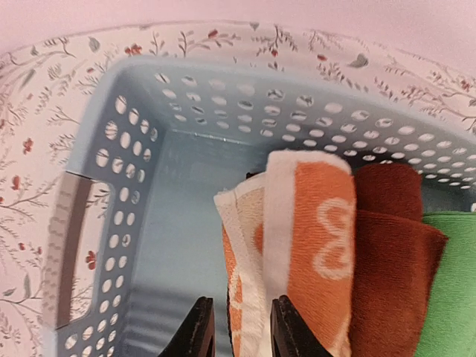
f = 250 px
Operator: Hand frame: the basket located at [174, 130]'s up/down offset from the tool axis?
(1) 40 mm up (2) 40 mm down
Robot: (1)
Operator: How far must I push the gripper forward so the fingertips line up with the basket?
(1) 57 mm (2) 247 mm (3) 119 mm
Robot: (3)
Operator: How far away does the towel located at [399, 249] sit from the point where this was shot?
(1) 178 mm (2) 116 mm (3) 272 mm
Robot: (2)
